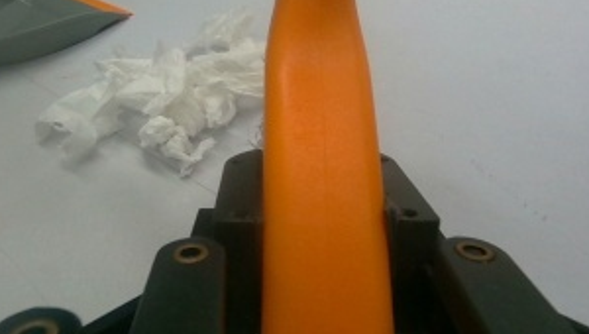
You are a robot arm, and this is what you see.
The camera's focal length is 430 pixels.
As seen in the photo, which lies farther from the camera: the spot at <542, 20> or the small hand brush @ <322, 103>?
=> the spot at <542, 20>
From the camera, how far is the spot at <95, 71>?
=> 32.5 cm
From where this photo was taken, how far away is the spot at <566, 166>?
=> 21.1 cm
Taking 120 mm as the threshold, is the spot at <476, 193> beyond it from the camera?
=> yes
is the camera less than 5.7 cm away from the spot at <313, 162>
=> no
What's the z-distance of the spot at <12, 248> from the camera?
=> 21.7 cm
